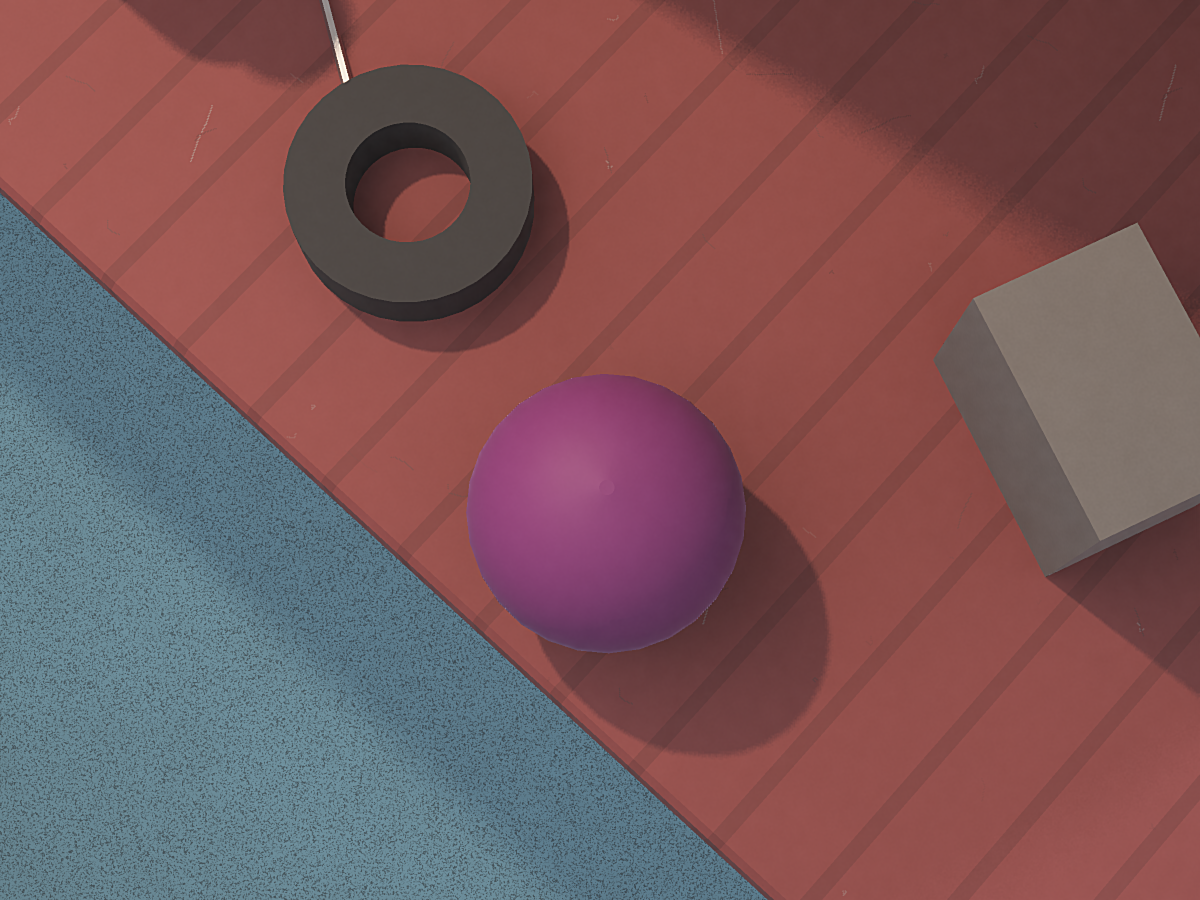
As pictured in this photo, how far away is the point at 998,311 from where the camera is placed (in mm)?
483

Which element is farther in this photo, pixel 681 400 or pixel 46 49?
pixel 46 49

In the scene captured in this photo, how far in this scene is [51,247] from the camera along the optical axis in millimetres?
1454

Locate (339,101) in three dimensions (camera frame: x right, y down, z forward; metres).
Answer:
(-0.067, -0.089, 0.536)

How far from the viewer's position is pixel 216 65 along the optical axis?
55.8 cm

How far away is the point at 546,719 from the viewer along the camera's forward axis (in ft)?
4.56

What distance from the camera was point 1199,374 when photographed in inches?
18.91

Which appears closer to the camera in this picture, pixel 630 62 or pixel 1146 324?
pixel 1146 324

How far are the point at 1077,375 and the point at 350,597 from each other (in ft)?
3.19

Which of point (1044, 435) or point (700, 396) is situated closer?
point (1044, 435)

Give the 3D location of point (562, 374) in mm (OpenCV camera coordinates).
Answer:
(-10, -20, 541)

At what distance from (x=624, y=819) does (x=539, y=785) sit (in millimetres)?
60

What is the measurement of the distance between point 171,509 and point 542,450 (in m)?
0.98

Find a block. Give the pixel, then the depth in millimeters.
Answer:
[1082,397], 479 millimeters

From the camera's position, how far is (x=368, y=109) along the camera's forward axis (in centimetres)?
53.5

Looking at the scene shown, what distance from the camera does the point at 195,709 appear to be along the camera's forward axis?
1.39 m

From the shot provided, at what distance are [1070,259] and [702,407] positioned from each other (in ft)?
0.34

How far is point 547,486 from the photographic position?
1.542 feet
